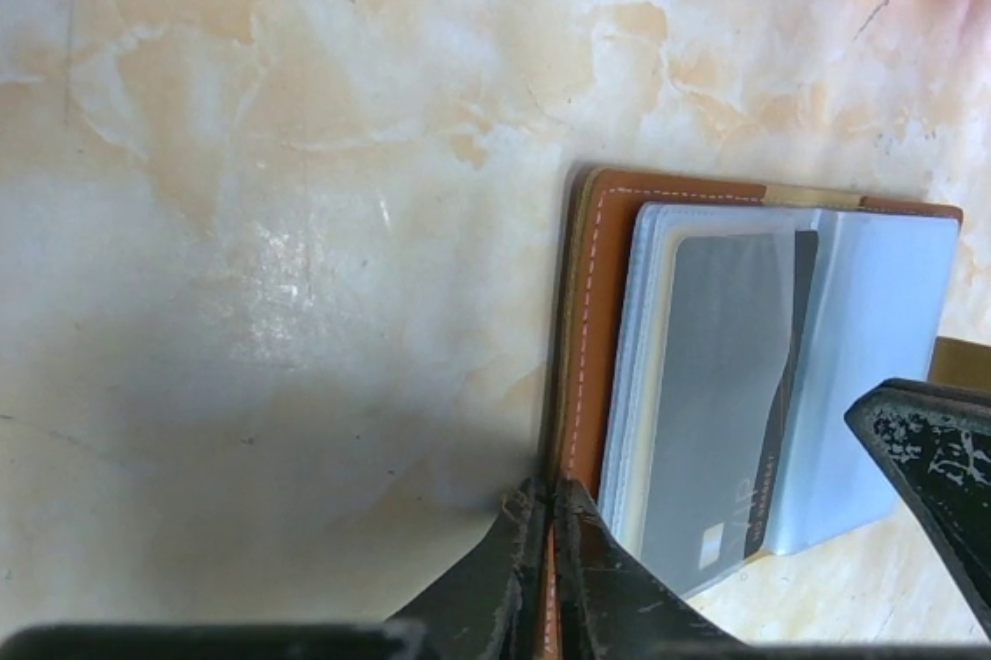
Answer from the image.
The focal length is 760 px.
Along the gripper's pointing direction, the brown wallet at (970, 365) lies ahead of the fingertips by 3.3 inches.
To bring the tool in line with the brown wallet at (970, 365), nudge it right.
